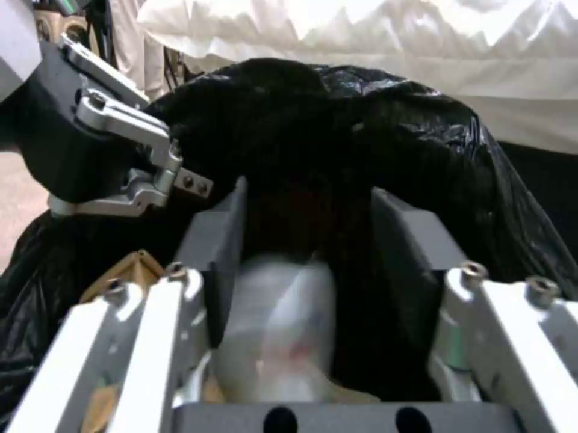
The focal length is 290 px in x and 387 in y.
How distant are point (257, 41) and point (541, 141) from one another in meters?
0.457

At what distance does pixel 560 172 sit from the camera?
0.403 m

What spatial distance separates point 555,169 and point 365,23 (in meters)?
0.311

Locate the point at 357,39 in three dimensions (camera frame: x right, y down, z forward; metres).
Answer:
(0.103, -0.206, 0.450)

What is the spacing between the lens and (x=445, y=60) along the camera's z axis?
0.410 meters

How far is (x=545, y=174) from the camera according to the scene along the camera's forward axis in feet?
1.354

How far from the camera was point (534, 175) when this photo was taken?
41.9 cm

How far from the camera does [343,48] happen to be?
46.1 centimetres

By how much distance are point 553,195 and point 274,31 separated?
0.469m

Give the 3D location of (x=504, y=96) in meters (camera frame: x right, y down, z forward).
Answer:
(0.284, -0.120, 0.385)

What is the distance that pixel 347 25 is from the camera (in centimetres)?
44.9

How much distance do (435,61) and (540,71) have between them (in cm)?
12.1

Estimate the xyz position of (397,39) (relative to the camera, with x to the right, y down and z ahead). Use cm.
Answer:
(16.0, -20.0, 43.7)

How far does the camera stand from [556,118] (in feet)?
1.218

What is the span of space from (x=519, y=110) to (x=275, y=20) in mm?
382

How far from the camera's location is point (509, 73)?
372 millimetres

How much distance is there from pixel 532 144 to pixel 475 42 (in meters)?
0.139

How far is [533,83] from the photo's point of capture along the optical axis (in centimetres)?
36.3
